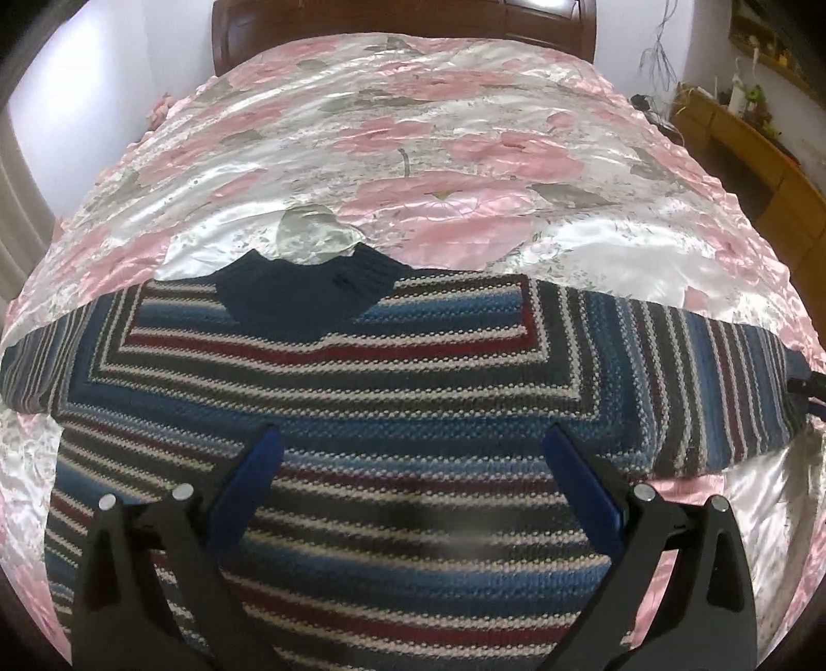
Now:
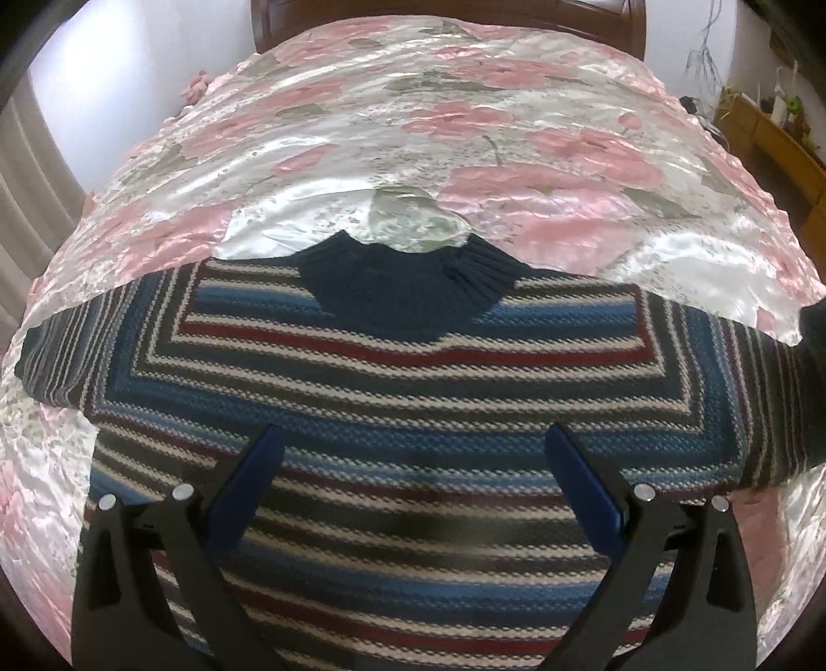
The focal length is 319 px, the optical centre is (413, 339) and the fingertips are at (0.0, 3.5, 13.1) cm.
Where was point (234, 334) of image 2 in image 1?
[165, 343]
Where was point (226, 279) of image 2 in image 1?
[162, 297]
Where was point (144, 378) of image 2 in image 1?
[97, 383]
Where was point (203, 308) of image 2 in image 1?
[144, 322]
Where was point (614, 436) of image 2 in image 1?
[485, 423]
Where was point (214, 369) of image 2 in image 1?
[148, 373]
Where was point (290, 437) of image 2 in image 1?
[199, 425]
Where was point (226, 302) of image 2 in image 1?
[161, 317]
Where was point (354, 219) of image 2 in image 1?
[265, 238]
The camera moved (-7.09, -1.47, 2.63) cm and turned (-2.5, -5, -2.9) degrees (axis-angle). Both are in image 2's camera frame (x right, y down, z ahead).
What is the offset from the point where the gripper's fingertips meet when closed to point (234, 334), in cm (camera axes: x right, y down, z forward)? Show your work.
Match in image 1: (165, 343)
Lens distortion: too large to triangulate
Depth by eye ≈ 23.3 cm
Right of the camera ≈ -14.8 cm
Down from the camera ≈ -0.4 cm
Offset = (right, down, depth) - fingertips = (-14.8, -0.4, 23.3) - (0.0, 3.5, 13.1) = (-14.8, -3.9, 10.2) cm
Between the fingers? no
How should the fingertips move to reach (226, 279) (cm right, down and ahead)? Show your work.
Match in image 1: (162, 297)
Lens distortion: too large to triangulate
Depth by eye ≈ 26.0 cm
Right of the camera ≈ -17.7 cm
Down from the camera ≈ -5.7 cm
Offset = (right, down, depth) - fingertips = (-17.7, -5.7, 26.0) - (0.0, 3.5, 13.1) = (-17.7, -9.2, 12.9) cm
Between the fingers? no
